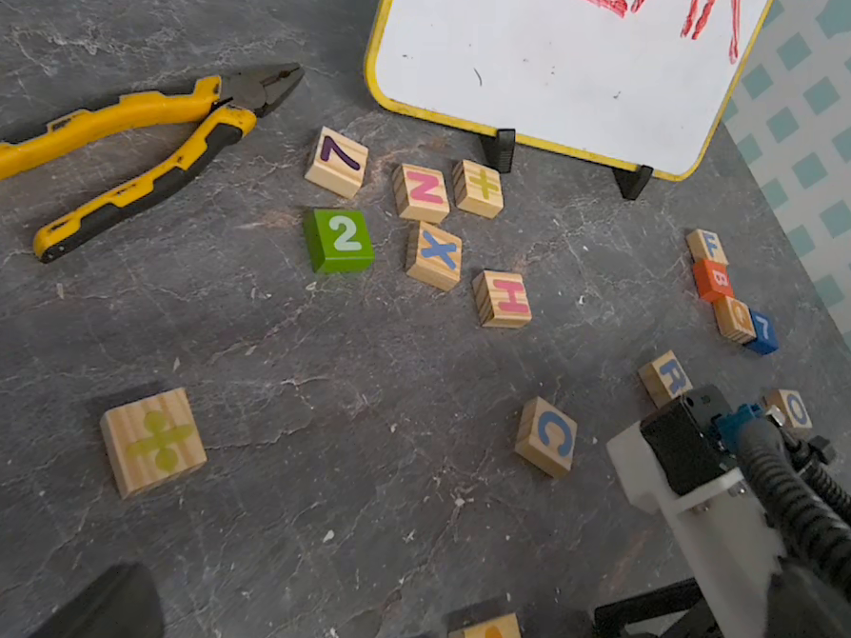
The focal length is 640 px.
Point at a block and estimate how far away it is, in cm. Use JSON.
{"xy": [152, 448], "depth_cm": 24.2}
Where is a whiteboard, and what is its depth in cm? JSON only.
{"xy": [520, 35], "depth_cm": 42.0}
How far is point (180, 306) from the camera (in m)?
0.29
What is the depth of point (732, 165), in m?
0.71
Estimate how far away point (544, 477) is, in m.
0.36
